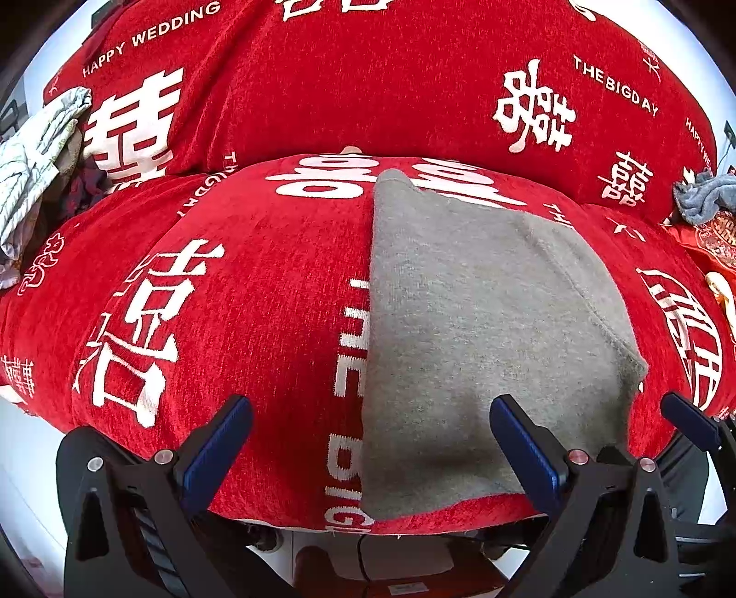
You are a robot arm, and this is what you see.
[request] Need depth of pixel [282, 370] from the camera.
[reply] 18.9 cm.
[request] Depth to pixel [567, 410], please.
[reply] 13.2 cm.
[request] which is deeper pixel [287, 374] or pixel [378, 181]
[reply] Pixel [378, 181].
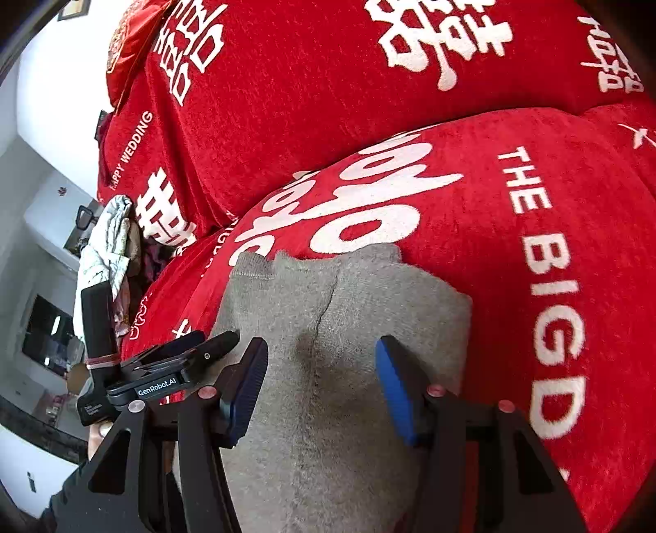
[request] Need depth of pixel [283, 65] from the camera.
[reply] 26.8 cm.
[request] Depth to pixel [367, 153], please.
[reply] 34.6 cm.
[request] which is deeper pixel [367, 289] or pixel [330, 496]
[reply] Pixel [367, 289].
